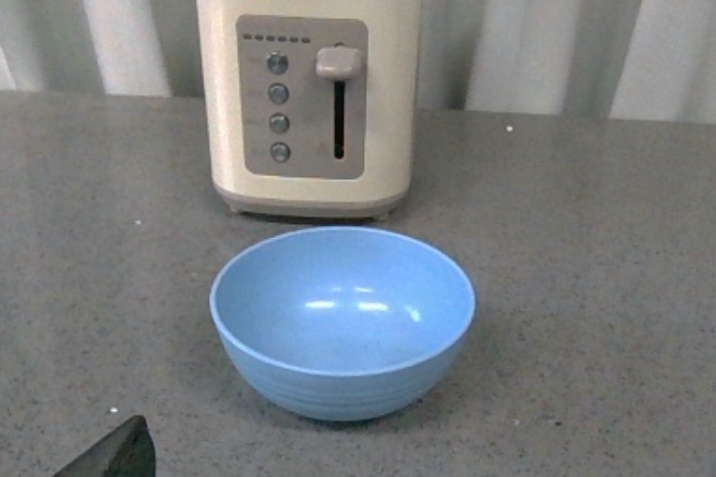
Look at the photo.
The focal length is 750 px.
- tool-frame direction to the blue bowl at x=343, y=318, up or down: down
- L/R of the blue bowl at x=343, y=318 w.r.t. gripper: left
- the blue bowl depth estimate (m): 0.441
